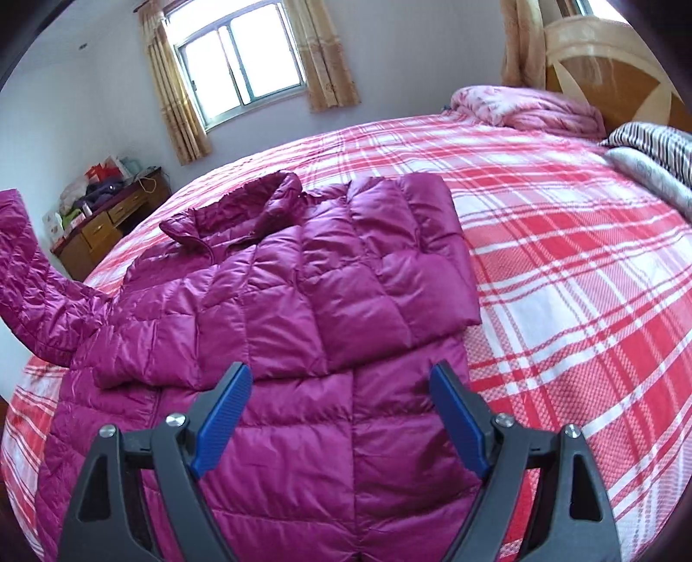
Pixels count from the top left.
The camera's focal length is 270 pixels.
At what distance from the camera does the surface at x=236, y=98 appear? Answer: 1676 mm
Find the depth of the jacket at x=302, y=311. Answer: 161 mm
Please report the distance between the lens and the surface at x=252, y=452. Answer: 109 mm
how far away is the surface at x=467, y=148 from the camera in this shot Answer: 426 mm
